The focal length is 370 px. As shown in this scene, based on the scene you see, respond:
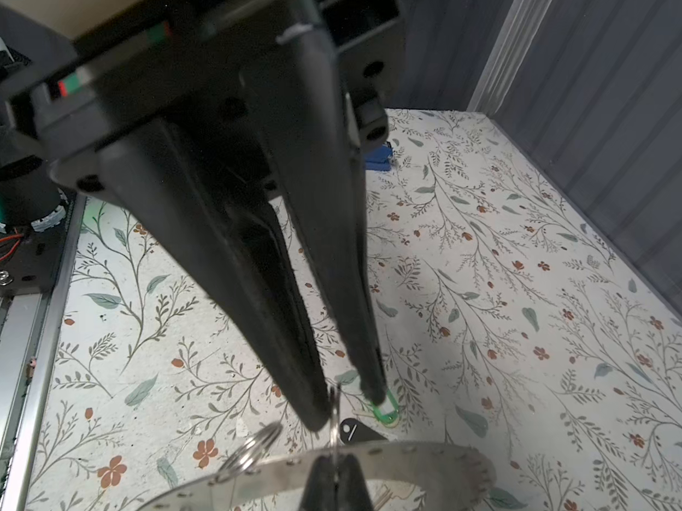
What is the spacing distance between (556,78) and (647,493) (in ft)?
2.06

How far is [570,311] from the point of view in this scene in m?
0.46

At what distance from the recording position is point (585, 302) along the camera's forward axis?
1.544ft

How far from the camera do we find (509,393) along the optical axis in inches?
14.28

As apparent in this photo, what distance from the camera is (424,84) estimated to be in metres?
0.77

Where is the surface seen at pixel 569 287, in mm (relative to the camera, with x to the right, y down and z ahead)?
(298, 41, 483)

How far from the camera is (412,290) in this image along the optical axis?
0.43m

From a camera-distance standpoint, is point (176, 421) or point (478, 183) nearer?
point (176, 421)

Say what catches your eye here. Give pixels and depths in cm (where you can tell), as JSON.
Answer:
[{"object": "green oval plastic tag", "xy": [385, 412]}, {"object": "floral-patterned counter", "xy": [598, 390], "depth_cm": 38.6}]

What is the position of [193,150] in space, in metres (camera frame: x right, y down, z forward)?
(-0.036, -0.024, 0.090)

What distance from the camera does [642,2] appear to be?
546mm

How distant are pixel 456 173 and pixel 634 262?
0.992 feet

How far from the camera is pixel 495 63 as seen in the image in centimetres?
76.5

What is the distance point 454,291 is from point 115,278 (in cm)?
37.0

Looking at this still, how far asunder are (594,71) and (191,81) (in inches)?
29.11

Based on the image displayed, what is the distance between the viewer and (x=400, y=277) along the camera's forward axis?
1.438ft

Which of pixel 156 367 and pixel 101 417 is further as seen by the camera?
pixel 156 367

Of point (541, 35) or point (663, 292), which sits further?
point (541, 35)
